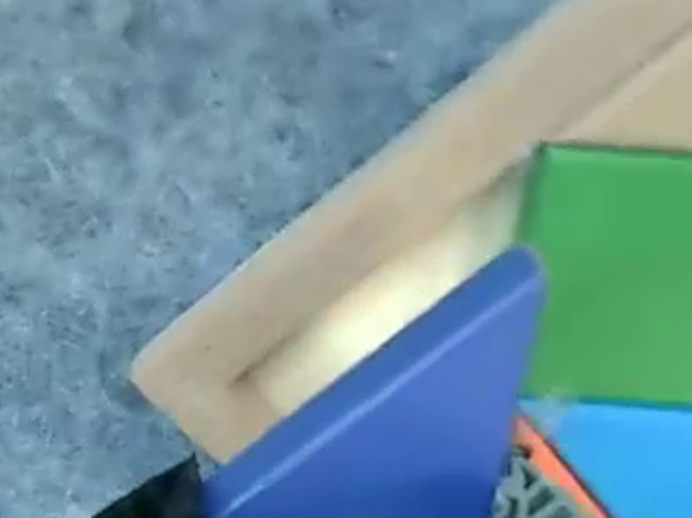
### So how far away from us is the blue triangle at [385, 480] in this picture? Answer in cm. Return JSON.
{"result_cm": 11.7}

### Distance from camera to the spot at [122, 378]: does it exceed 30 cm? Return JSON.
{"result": false}

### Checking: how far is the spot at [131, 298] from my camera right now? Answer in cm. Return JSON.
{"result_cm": 13.7}

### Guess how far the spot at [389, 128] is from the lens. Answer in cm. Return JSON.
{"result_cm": 13.0}

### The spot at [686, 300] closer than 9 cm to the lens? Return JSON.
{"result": false}

